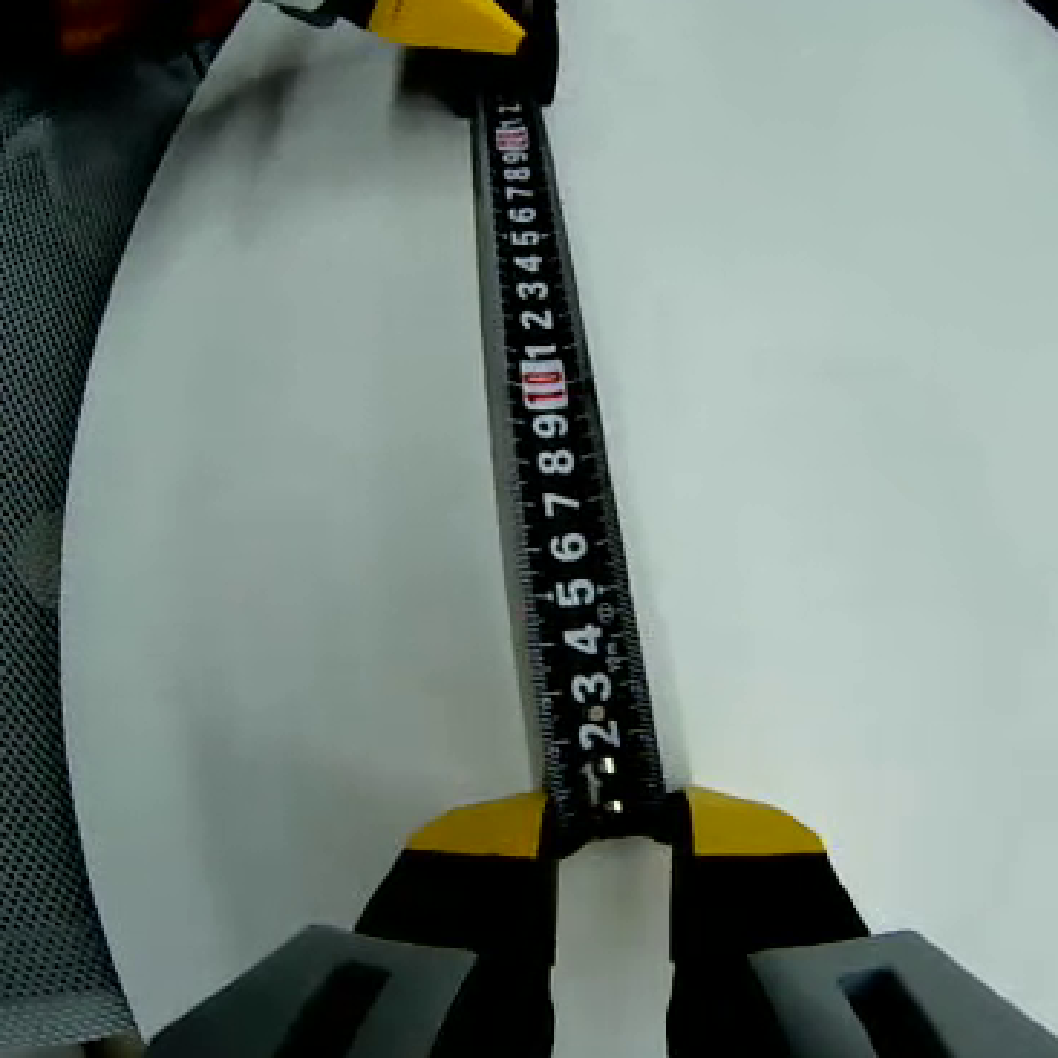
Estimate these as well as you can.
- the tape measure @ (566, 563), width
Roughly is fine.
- ~0.02 m
